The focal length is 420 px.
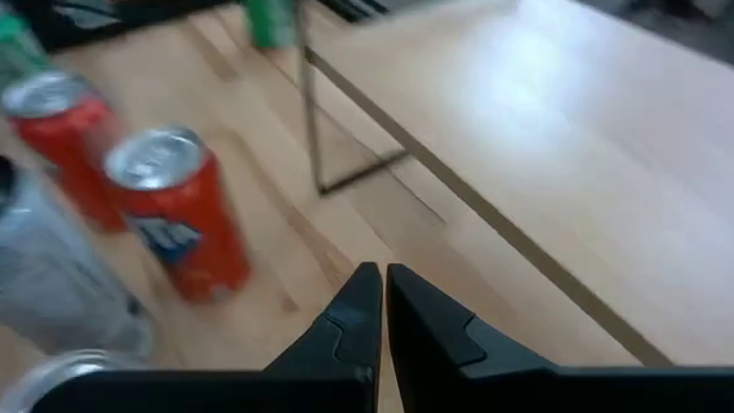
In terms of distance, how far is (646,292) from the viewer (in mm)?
158

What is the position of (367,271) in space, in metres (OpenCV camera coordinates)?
(0.000, 0.015, 0.098)

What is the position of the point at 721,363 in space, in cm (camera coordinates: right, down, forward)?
(11.7, 5.2, 14.1)

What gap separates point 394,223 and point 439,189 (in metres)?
0.060

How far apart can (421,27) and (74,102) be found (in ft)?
0.797

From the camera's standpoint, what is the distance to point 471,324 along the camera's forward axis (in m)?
0.072

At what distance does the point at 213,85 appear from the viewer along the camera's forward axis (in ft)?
1.657

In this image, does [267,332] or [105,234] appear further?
[105,234]

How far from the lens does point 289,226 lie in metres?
0.362

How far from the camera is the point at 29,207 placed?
0.584ft

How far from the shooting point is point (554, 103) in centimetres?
23.6

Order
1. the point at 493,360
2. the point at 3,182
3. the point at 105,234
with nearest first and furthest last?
the point at 493,360
the point at 3,182
the point at 105,234

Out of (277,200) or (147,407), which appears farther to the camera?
(277,200)

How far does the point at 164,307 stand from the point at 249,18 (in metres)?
0.386

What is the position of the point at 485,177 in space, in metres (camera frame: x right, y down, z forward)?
(0.055, -0.013, 0.198)

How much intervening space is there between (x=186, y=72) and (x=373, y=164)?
290mm

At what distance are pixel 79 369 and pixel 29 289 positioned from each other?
58 mm

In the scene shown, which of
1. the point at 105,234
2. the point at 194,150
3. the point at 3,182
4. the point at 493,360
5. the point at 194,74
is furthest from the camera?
the point at 194,74

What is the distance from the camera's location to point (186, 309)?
31.0 centimetres

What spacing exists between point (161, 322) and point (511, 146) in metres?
0.267

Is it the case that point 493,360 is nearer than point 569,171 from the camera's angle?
Yes

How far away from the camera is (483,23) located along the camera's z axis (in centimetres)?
29.5

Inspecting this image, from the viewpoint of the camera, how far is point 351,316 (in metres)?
0.074
